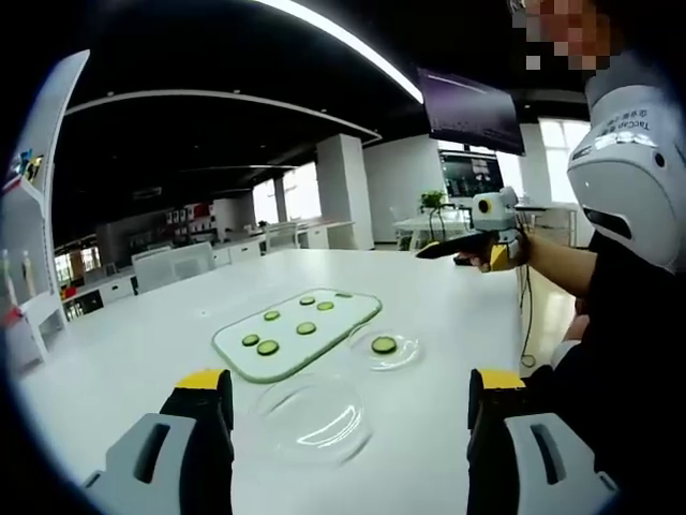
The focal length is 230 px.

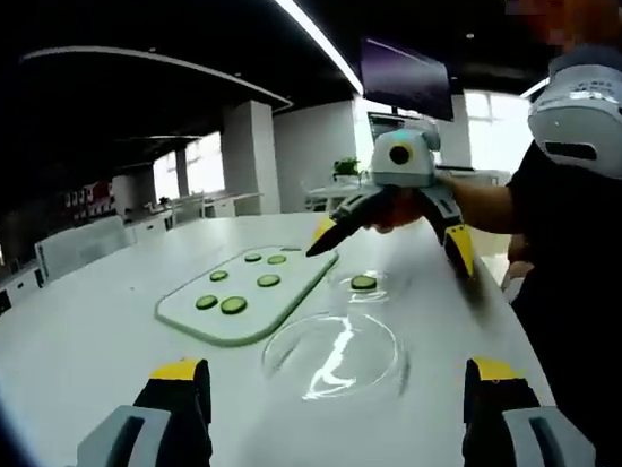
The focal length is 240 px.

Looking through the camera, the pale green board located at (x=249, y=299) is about 29 cm away.
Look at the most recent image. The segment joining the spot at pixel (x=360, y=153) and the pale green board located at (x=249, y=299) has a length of 471 cm.
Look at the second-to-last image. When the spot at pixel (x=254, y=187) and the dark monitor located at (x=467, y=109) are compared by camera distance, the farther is the spot at pixel (x=254, y=187).
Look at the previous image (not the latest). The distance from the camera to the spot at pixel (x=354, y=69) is 220 cm.
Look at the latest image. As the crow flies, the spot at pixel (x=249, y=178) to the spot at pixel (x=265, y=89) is 170 cm.
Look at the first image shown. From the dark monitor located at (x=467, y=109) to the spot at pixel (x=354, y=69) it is 246 cm.
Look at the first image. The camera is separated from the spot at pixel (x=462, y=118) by 72 cm.
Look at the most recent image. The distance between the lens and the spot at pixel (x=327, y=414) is 12 cm.
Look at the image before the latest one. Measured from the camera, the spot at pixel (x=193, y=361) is 27 cm away.
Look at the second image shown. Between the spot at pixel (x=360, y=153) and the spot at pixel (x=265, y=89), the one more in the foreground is the spot at pixel (x=265, y=89).
